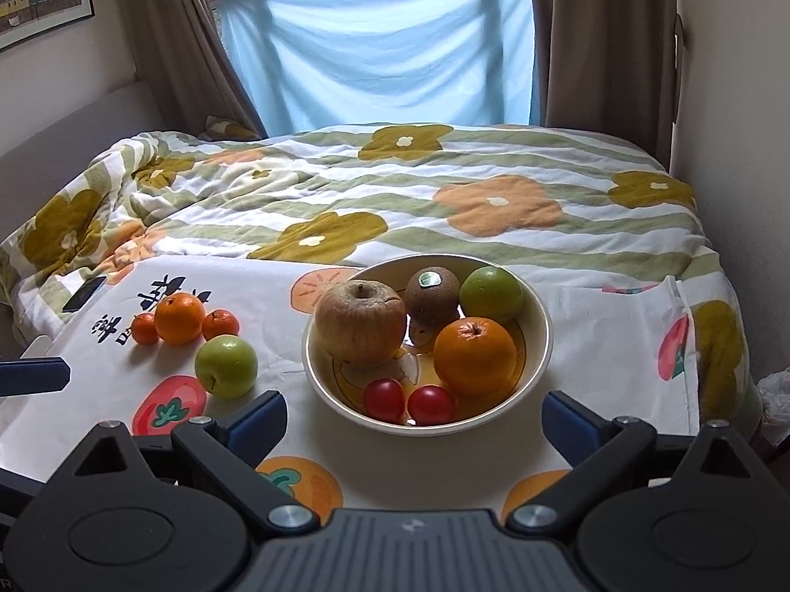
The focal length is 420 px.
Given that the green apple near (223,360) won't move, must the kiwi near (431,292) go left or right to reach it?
left

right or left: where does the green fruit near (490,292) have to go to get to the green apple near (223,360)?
left

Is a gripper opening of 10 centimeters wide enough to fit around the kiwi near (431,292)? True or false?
true

